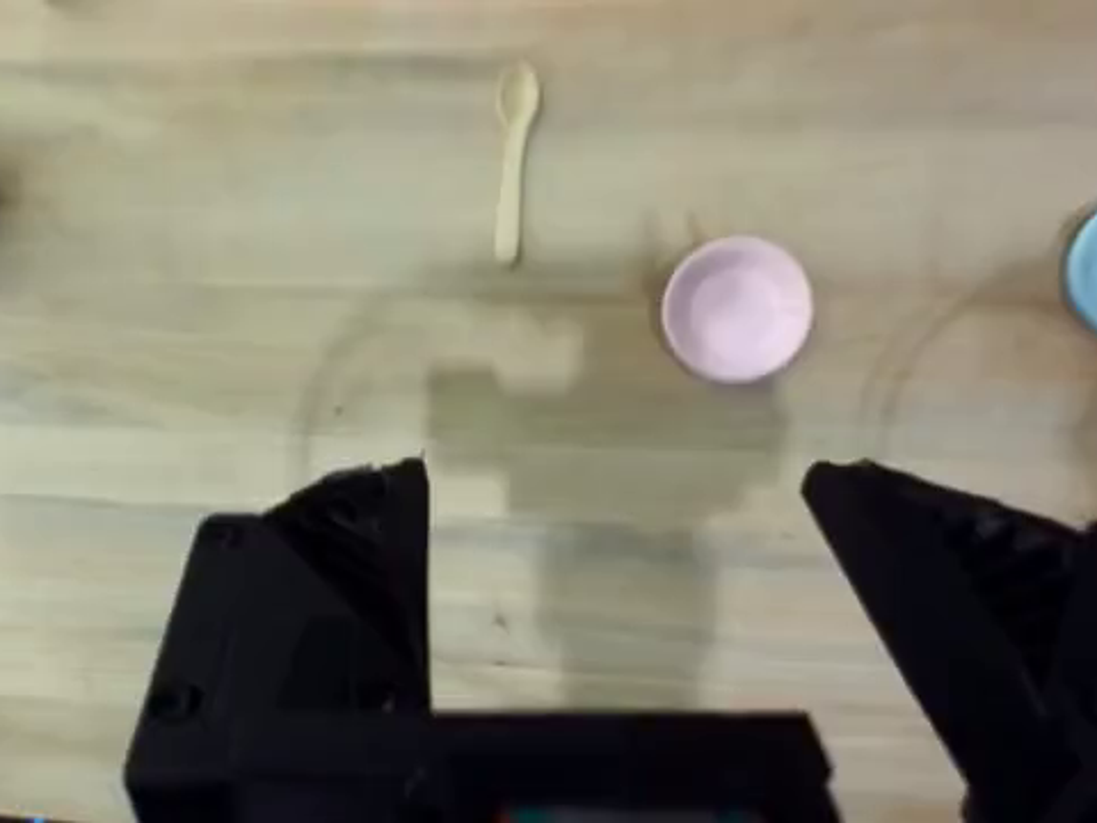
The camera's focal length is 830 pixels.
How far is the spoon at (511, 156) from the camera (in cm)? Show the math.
Physical span ~ 11.4 cm
Opposite edges: (497, 262), (524, 61)
Span in the image = sqrt((524 - 497)**2 + (262 - 61)**2) = 203 px
Distance = focal length * physical span / span in the image = 830 * 11.4 / 203 = 46.6 cm
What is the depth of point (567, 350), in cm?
48.2
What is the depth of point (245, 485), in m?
0.52
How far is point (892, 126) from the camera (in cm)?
45.0
